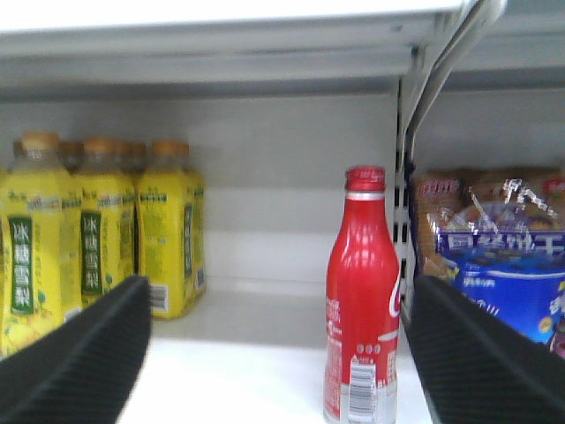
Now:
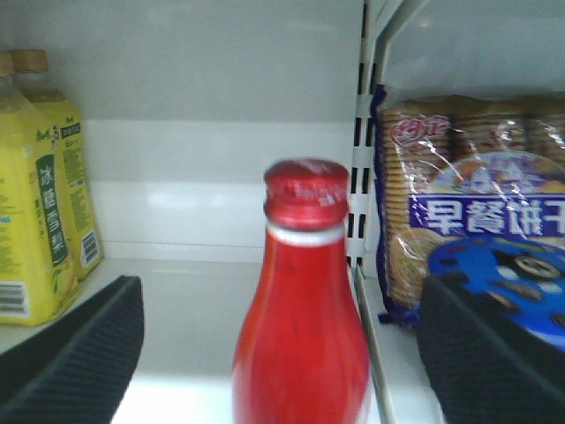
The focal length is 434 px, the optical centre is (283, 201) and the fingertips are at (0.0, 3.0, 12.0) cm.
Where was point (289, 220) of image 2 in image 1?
[356, 189]
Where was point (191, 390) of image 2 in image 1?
[282, 352]
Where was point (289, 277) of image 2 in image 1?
[356, 217]
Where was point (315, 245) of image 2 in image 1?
[369, 199]
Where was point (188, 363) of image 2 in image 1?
[278, 340]
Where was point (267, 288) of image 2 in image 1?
[346, 224]
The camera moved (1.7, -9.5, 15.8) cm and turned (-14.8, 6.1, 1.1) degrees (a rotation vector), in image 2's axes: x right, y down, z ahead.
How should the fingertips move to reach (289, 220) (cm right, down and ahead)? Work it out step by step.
Match in image 1: (356, 189)
Lens distortion: small
With the camera's turn undone = (356, 189) rotated by (14.8, -6.1, -1.1) degrees = (310, 73)
Shift in y = 73 - 220 = -147 px
Pixels from centre = 73 - 201 = -128 px
Depth = (focal length * move down - pixels from centre * move ahead) / shift = (434 * (-9.5) - (-128) * 15.8) / (-147) = (-4123 - (-2022.4)) / (-147) = -2100.6 / (-147) = 14.3 cm
Right of the camera = (x - centre x) * depth / focal length = (289 - 283) * 14.3 / 434 = 0.2 cm
Down from the camera = (y - centre y) * depth / focal length = (220 - 201) * 14.3 / 434 = 0.6 cm
Offset = (right, down, depth) - fingertips = (0.2, 0.6, 14.3) - (0.0, 3.0, 12.0) = (0.2, -2.4, 2.3) cm
Between the fingers? no
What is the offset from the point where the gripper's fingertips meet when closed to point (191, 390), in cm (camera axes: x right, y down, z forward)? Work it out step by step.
Match in image 1: (282, 352)
Lens distortion: small
With the camera's turn undone = (282, 352) rotated by (14.8, -6.1, -1.1) degrees = (238, 235)
Shift in y = 235 - 390 = -155 px
Pixels from centre = 235 - 201 = 34 px
Depth = (focal length * move down - pixels from centre * move ahead) / shift = (434 * (-9.5) - 34 * 15.8) / (-155) = (-4123 - 537.2) / (-155) = -4660.2 / (-155) = 30.1 cm
Right of the camera = (x - centre x) * depth / focal length = (191 - 283) * 30.1 / 434 = -6.4 cm
Down from the camera = (y - centre y) * depth / focal length = (390 - 201) * 30.1 / 434 = 13.1 cm
Offset = (right, down, depth) - fingertips = (-6.4, 13.1, 30.1) - (0.0, 3.0, 12.0) = (-6.4, 10.1, 18.1) cm
Between the fingers? no
